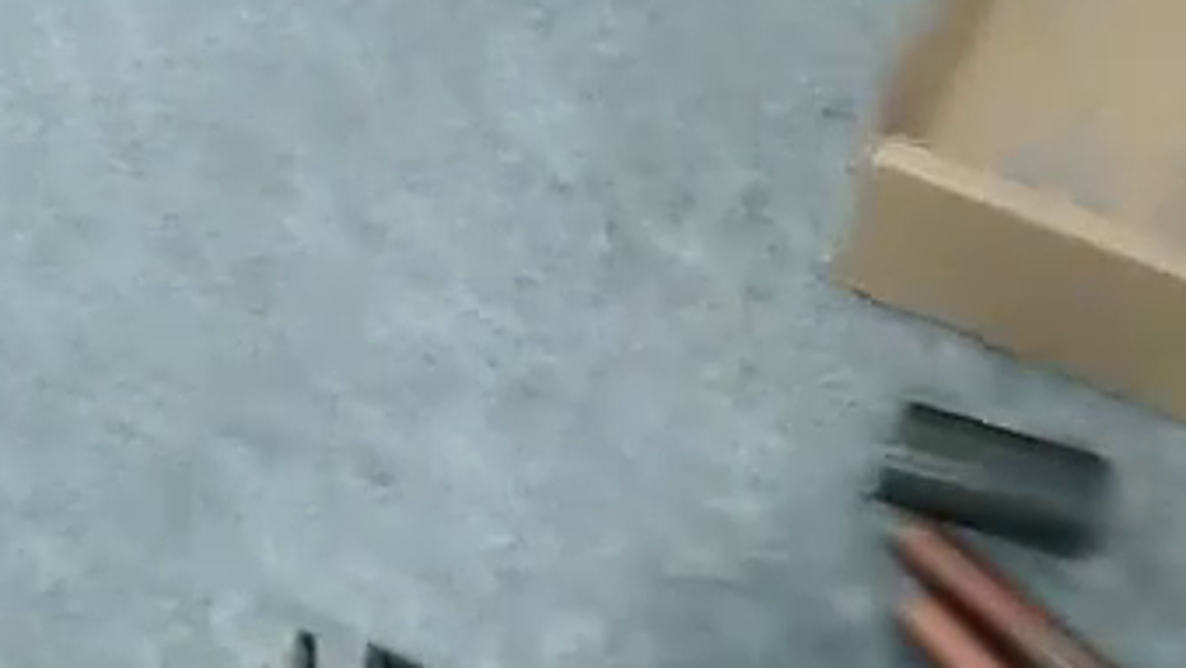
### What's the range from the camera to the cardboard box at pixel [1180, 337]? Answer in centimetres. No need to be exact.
That's 24 centimetres.

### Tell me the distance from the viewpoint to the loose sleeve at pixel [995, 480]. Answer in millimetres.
240 millimetres or so.

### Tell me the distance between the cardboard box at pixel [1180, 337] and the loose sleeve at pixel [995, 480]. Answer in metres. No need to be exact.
approx 0.03 metres

